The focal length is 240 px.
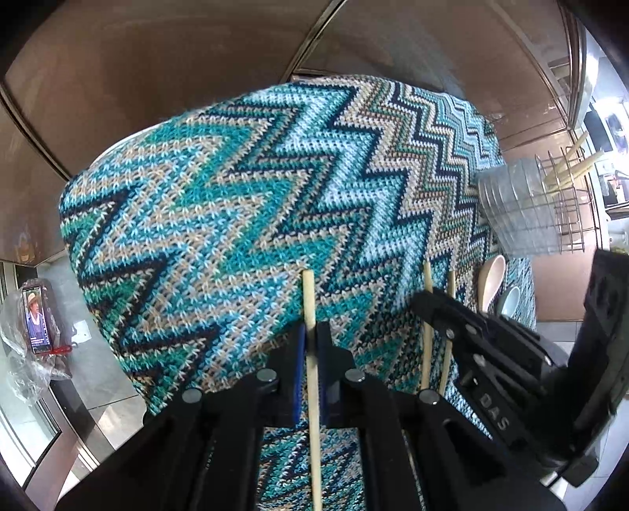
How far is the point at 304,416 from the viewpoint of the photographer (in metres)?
0.117

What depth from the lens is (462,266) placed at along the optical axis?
19.7 centimetres

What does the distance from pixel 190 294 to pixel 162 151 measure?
0.072m

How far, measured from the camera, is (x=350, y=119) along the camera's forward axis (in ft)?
0.481

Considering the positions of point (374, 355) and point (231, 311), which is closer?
point (231, 311)

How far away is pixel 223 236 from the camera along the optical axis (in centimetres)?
10.7

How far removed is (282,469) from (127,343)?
4.53 inches

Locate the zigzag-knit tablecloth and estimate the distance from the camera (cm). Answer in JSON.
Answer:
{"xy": [220, 204], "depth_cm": 10.7}

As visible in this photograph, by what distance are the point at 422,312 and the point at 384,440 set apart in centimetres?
11.2

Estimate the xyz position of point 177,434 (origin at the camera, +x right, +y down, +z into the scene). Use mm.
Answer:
(-37, 46, 46)

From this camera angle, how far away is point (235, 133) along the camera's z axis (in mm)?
111

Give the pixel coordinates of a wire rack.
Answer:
[566,201]

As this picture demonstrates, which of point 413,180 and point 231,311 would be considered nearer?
point 231,311

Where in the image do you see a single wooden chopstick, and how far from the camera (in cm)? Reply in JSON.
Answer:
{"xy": [311, 311], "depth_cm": 12.0}

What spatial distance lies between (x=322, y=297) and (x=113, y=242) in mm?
110

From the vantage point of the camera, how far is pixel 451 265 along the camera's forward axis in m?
0.187

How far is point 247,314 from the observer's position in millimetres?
109

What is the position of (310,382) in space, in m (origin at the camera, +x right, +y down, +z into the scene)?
(0.000, 0.062, 0.116)

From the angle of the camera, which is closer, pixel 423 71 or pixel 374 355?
pixel 374 355

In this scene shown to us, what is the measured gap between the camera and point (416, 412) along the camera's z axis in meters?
0.062
